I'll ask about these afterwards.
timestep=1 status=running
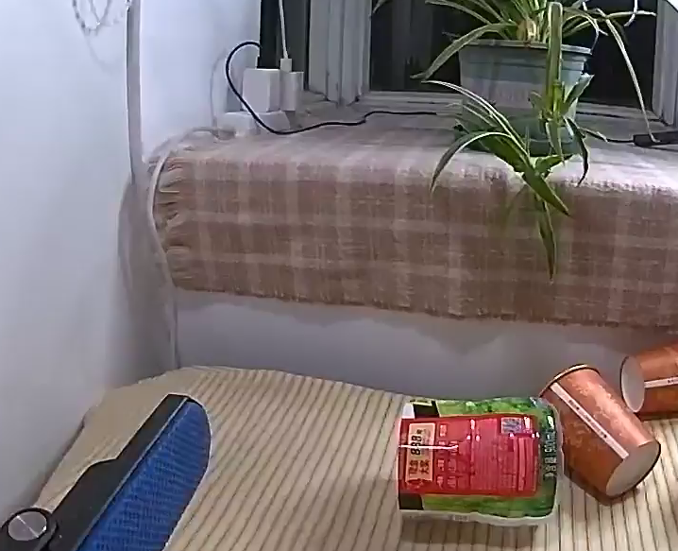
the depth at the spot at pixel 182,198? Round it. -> Depth: 0.53 meters.
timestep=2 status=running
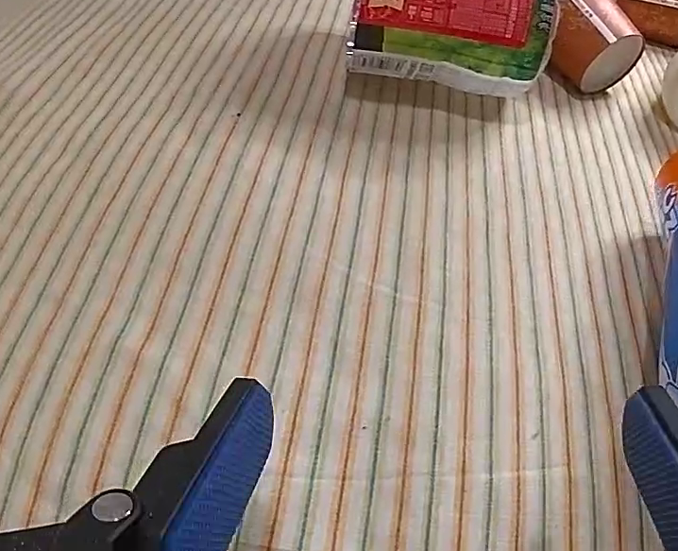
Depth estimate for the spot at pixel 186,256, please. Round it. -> 0.21 meters.
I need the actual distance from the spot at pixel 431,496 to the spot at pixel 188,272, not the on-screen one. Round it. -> I'd say 0.11 meters.
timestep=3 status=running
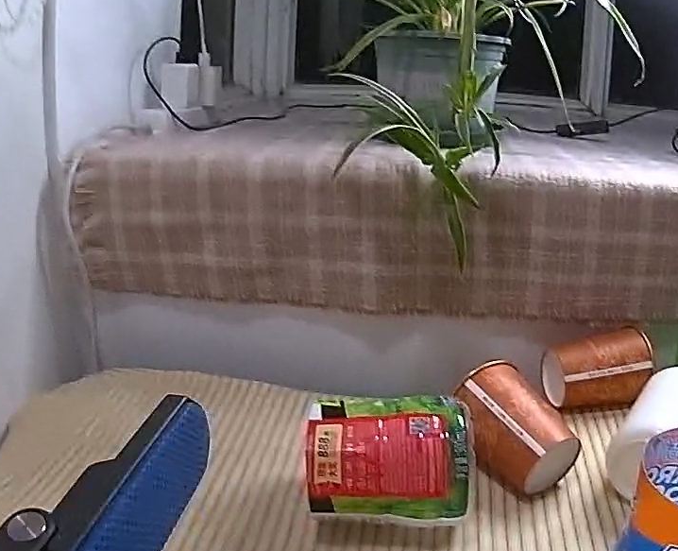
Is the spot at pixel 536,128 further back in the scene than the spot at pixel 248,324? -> Yep
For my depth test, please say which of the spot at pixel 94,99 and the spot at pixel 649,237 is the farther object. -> I'd go with the spot at pixel 94,99.
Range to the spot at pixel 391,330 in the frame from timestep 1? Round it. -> It's about 0.52 meters away.
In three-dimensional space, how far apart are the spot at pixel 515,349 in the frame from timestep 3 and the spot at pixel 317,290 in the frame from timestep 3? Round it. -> That's roughly 0.18 meters.
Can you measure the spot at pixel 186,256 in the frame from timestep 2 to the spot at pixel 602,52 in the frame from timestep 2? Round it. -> Around 0.24 meters.
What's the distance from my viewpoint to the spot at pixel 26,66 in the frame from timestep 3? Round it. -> 0.45 meters, roughly.
